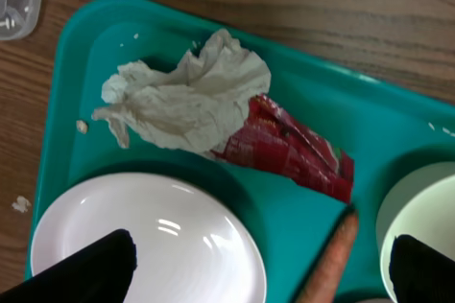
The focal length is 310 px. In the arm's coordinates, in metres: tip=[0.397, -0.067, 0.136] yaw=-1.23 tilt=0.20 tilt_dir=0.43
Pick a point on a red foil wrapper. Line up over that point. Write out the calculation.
Red foil wrapper: pixel (275, 146)
Spot straight below the gripper: (266, 141)
Gap right in the image: about 0.007 m
Gap up in the image: about -0.002 m
Image right, in the arm's axes = (cos(yaw), sin(yaw)) = (cos(-1.23), sin(-1.23)) = (0.334, -0.942)
Image up, in the arm's axes = (-sin(yaw), cos(yaw)) = (0.942, 0.334)
Move = gap right * image right + gap up * image up = 0.007 * (0.334, -0.942) + (-0.002) * (0.942, 0.334) = (0.000, -0.007) m
New position = tip + move = (0.397, -0.067) + (0.000, -0.007) = (0.397, -0.074) m
Distance to move = sqrt(0.000^2 + (-0.007)^2) = 0.007 m
Lined up before the move (within 0.02 m)? 0.007 < 0.02, so yes
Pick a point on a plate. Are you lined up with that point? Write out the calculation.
Plate: pixel (200, 270)
Spot straight below the gripper: (266, 141)
Gap right in the image: about -0.053 m
Gap up in the image: about -0.116 m
Image right, in the arm's axes = (cos(yaw), sin(yaw)) = (cos(-1.23), sin(-1.23)) = (0.334, -0.942)
Image up, in the arm's axes = (-sin(yaw), cos(yaw)) = (0.942, 0.334)
Move = gap right * image right + gap up * image up = -0.053 * (0.334, -0.942) + (-0.116) * (0.942, 0.334) = (-0.127, 0.011) m
New position = tip + move = (0.397, -0.067) + (-0.127, 0.011) = (0.270, -0.056) m
Distance to move = sqrt((-0.127)^2 + 0.011^2) = 0.127 m
Lined up (within 0.02 m)? 0.127 >= 0.02, so no
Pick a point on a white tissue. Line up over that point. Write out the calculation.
White tissue: pixel (182, 106)
Spot straight below the gripper: (266, 141)
Gap right in the image: about -0.048 m
Gap up in the image: about 0.028 m
Image right, in the arm's axes = (cos(yaw), sin(yaw)) = (cos(-1.23), sin(-1.23)) = (0.334, -0.942)
Image up, in the arm's axes = (-sin(yaw), cos(yaw)) = (0.942, 0.334)
Move = gap right * image right + gap up * image up = -0.048 * (0.334, -0.942) + 0.028 * (0.942, 0.334) = (0.010, 0.055) m
New position = tip + move = (0.397, -0.067) + (0.010, 0.055) = (0.407, -0.012) m
Distance to move = sqrt(0.010^2 + 0.055^2) = 0.056 m
Lined up before the move (within 0.02 m)? 0.056 >= 0.02, so no
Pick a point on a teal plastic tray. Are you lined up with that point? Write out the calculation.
Teal plastic tray: pixel (398, 130)
Spot straight below the gripper: (266, 141)
Gap right in the image: about 0.096 m
Gap up in the image: about 0.005 m
Image right, in the arm's axes = (cos(yaw), sin(yaw)) = (cos(-1.23), sin(-1.23)) = (0.334, -0.942)
Image up, in the arm's axes = (-sin(yaw), cos(yaw)) = (0.942, 0.334)
Move = gap right * image right + gap up * image up = 0.096 * (0.334, -0.942) + 0.005 * (0.942, 0.334) = (0.037, -0.089) m
New position = tip + move = (0.397, -0.067) + (0.037, -0.089) = (0.434, -0.156) m
Distance to move = sqrt(0.037^2 + (-0.089)^2) = 0.096 m
Lined up (within 0.02 m)? 0.096 >= 0.02, so no
